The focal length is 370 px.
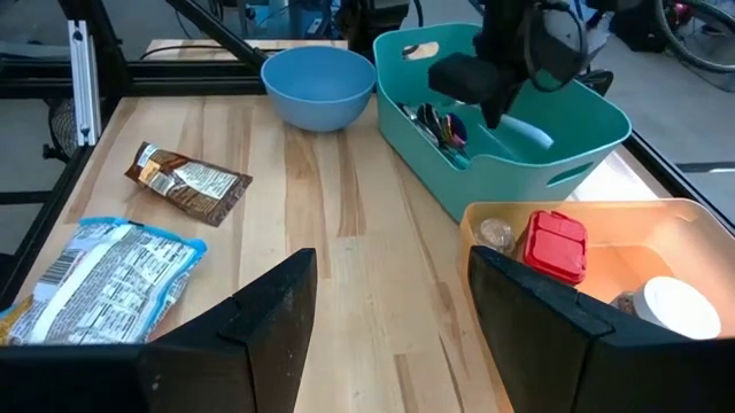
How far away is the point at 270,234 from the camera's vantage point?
39.0 cm

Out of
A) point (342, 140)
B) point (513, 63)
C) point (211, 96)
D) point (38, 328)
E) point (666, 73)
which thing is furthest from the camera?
point (666, 73)

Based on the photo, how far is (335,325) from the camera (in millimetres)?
329

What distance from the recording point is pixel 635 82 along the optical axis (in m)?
2.540

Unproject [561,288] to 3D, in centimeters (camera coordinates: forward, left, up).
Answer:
(7.7, -4.0, -1.8)

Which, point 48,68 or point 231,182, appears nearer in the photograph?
point 231,182

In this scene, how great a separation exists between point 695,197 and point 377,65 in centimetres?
42.4

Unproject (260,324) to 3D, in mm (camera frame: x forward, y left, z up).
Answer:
(64, 18, -21)

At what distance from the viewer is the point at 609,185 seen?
487 millimetres

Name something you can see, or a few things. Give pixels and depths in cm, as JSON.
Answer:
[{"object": "brown packet", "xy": [184, 178], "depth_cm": 41.6}, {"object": "red-lidded jar", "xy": [555, 248], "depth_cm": 29.9}, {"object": "blue-and-white snack bag", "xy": [103, 281], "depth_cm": 27.9}]

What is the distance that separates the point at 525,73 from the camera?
1.227 ft

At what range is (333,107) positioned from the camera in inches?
17.59

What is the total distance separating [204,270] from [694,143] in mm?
2663

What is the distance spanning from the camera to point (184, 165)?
42.3cm

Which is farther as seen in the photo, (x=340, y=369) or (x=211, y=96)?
(x=211, y=96)

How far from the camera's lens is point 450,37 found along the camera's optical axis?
50.5cm

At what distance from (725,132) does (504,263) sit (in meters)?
2.968

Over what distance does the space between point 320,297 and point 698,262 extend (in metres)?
0.384
